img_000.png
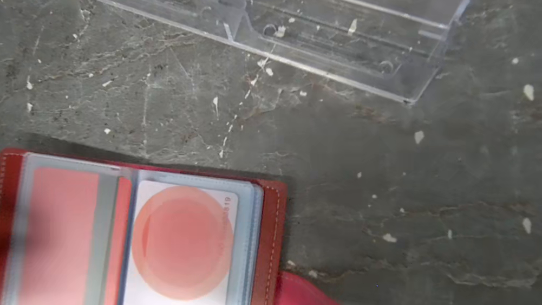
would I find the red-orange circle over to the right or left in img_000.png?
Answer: Left
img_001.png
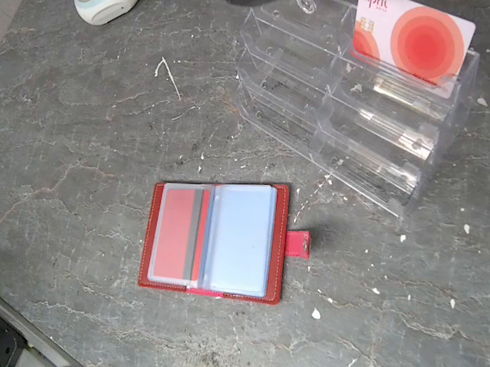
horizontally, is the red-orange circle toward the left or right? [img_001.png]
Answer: Right
